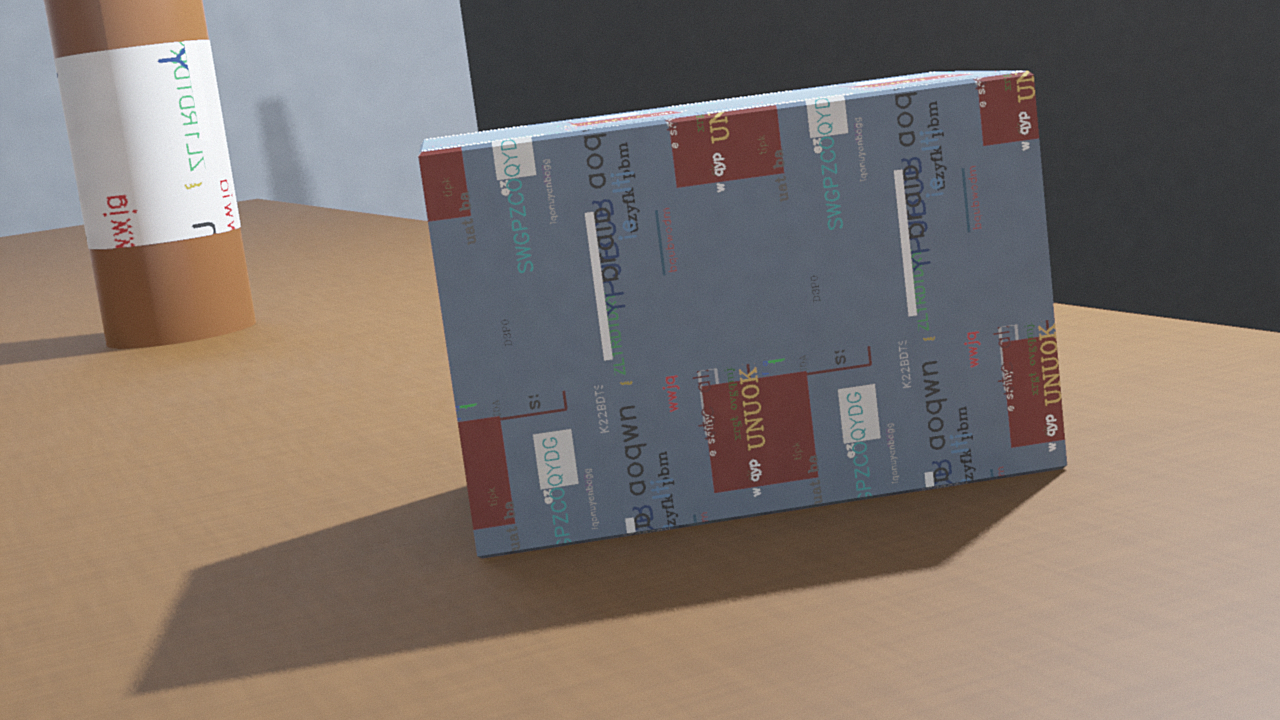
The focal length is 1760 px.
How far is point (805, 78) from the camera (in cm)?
110.4
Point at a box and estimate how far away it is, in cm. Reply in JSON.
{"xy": [746, 306], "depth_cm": 32.6}
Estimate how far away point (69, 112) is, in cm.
68.3
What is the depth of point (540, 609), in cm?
29.4
